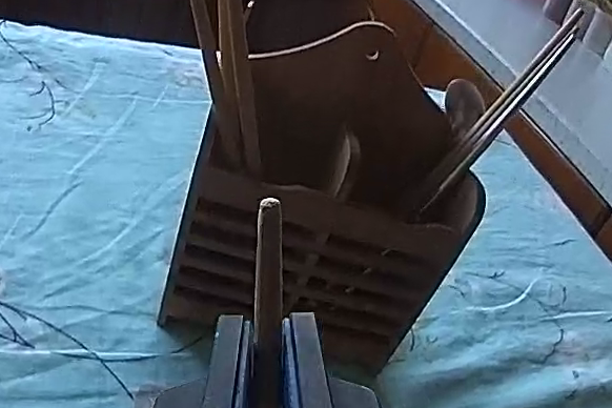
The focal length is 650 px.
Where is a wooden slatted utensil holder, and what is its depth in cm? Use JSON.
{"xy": [363, 267], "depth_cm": 33.6}
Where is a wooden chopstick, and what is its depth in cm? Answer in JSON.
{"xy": [235, 154], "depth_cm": 30.9}
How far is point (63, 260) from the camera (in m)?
0.380
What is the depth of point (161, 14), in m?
1.350
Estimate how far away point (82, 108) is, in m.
0.518
